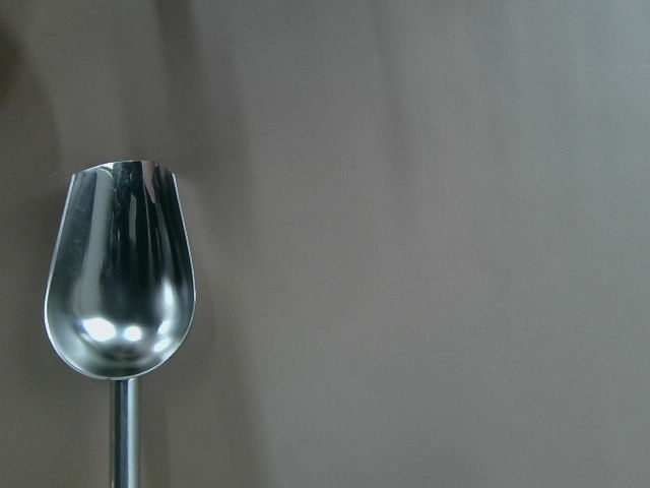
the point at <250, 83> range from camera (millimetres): 345
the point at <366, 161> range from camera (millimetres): 350
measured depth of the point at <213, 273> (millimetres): 351
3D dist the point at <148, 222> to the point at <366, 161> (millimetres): 162
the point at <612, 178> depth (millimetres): 355
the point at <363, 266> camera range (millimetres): 354
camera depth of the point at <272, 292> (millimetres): 353
